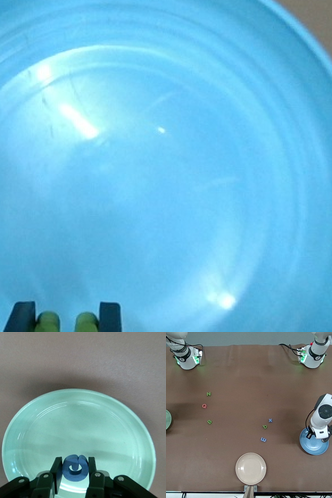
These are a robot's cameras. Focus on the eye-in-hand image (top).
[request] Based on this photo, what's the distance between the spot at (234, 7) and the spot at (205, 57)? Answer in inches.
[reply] 0.9 in
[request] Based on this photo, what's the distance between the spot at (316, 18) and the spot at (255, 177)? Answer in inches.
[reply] 3.0 in
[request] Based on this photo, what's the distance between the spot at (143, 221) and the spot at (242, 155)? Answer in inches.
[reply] 2.0 in
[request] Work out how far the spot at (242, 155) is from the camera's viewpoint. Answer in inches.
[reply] 7.6 in
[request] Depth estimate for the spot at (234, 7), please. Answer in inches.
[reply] 7.1 in
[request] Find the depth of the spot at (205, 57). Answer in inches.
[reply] 7.5 in
